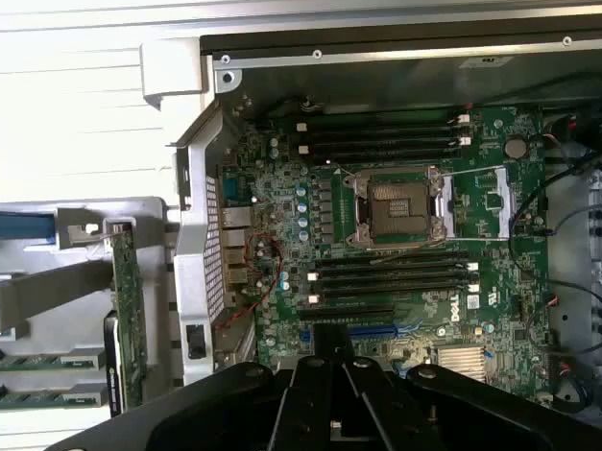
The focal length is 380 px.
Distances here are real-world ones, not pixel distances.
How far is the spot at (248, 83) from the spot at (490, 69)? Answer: 17.1 cm
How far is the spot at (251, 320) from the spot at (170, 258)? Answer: 10.7 cm
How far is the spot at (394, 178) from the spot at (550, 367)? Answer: 24.4 cm
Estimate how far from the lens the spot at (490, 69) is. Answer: 26.7 cm
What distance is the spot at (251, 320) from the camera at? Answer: 34.0 cm
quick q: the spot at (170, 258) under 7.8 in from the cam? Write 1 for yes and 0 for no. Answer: 0
